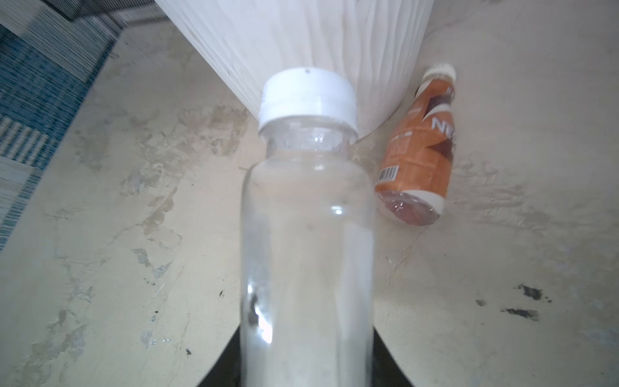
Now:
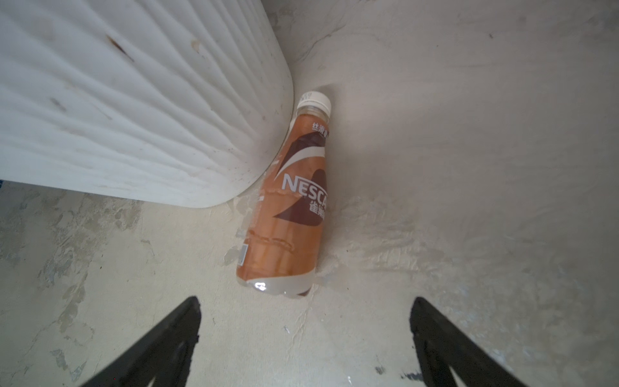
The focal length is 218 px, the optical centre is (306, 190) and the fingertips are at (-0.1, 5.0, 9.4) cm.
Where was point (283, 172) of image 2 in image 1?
[431, 116]
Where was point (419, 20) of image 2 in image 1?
[539, 26]
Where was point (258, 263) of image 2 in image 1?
[413, 178]
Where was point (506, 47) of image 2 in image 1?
out of view
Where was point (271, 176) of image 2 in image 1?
[416, 118]
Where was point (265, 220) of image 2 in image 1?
[418, 148]
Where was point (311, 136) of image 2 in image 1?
[446, 97]
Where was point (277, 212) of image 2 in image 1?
[428, 144]
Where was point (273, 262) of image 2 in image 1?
[426, 180]
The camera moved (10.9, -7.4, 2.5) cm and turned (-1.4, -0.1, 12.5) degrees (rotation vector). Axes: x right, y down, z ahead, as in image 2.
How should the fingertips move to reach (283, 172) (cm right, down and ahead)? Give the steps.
Same point in image 1: (431, 116)
Lens distortion: small
Without the rotation = (431, 116) rotated by (1.4, 0.1, -12.5) degrees = (413, 84)
Shift in x = 413 - 283 = 130 px
Pixels from centre = 413 - 306 = 107 px
Depth = (focal length * move right - pixels from centre * move ahead) / shift = (218 * 10.9 - 107 * 2.5) / 130 = (2376.2 - 267.5) / 130 = 2108.7 / 130 = 16.2 cm
Right of the camera = (x - centre x) * depth / focal length = (283 - 306) * 16.2 / 218 = -1.7 cm
Down from the camera = (y - centre y) * depth / focal length = (172 - 190) * 16.2 / 218 = -1.3 cm
Offset = (right, down, depth) - fingertips = (-1.7, -1.3, 16.2) - (-0.1, 5.0, 9.4) = (-1.6, -6.3, 6.8) cm
If I closed now, would that point be between the fingertips? no
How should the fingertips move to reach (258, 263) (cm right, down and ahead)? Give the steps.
Same point in image 1: (413, 178)
Lens distortion: small
Without the rotation = (413, 178) rotated by (1.4, 0.1, -12.5) degrees = (408, 150)
Shift in x = 408 - 258 = 150 px
Pixels from centre = 408 - 306 = 102 px
Depth = (focal length * move right - pixels from centre * move ahead) / shift = (218 * 10.9 - 102 * 2.5) / 150 = (2376.2 - 255) / 150 = 2121.2 / 150 = 14.1 cm
Right of the camera ~ -3.1 cm
Down from the camera ~ 4.4 cm
Offset = (right, down, depth) - fingertips = (-3.1, 4.4, 14.1) - (-0.1, 5.0, 9.4) = (-3.0, -0.6, 4.7) cm
If I closed now, would that point be between the fingertips? no
